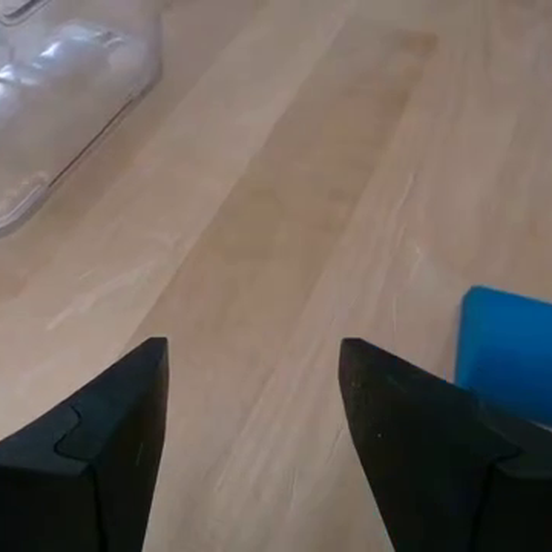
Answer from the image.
Operator: How far ahead, along the approach direction, is the blue block @ (526, 347) from the gripper fingers?
Robot: roughly 0.029 metres
Operator: The gripper must shift which way to line up with the blue block @ (526, 347), left or right?
Robot: right
